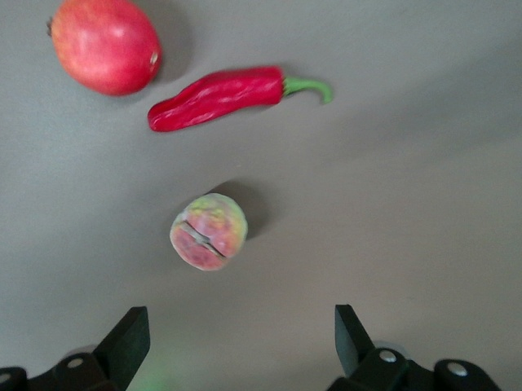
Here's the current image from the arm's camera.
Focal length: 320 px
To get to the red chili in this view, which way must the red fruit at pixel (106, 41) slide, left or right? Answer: Right
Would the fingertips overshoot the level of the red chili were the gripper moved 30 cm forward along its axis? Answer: Yes
